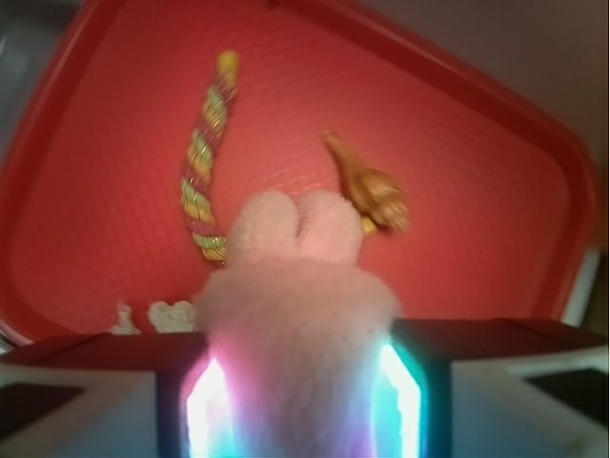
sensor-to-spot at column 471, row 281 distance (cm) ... 23.9
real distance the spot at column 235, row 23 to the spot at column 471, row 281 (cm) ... 26.1
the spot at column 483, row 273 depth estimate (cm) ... 24.0
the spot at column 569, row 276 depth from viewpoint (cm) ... 23.0
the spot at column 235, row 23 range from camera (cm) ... 21.8
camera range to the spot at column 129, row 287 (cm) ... 21.5
